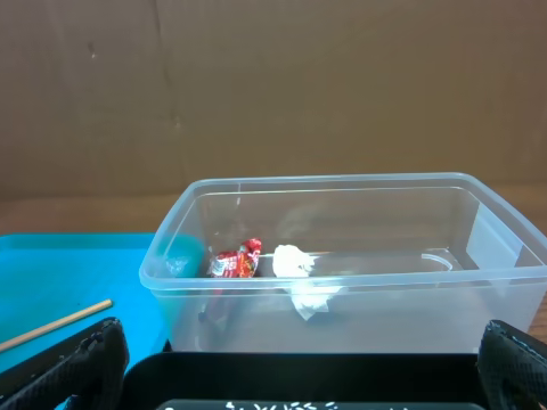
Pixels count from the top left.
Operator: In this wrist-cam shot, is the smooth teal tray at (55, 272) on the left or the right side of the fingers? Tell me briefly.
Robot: Hmm, left.
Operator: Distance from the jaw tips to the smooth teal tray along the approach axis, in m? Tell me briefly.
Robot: Around 0.280 m to go.
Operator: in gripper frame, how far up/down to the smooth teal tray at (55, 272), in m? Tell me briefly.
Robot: It's 0.179 m down in the gripper's frame.
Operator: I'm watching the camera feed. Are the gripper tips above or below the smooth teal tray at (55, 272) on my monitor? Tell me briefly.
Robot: The gripper tips appear below the smooth teal tray at (55, 272) in the photo.
